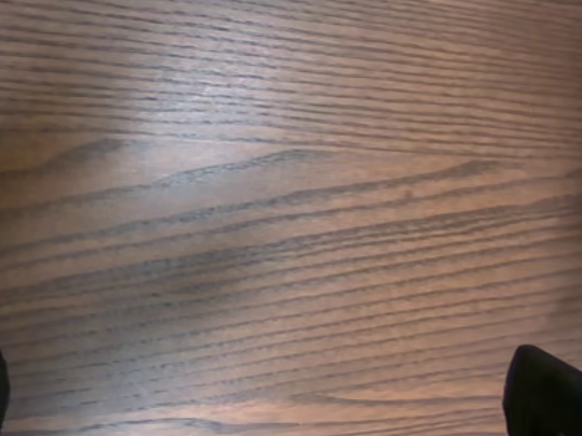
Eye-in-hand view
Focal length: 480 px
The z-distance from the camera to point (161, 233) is 7.9 in.
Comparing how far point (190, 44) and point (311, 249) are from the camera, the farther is point (311, 249).
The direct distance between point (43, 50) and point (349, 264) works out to 6.4 in.
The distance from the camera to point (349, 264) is 9.3 in.
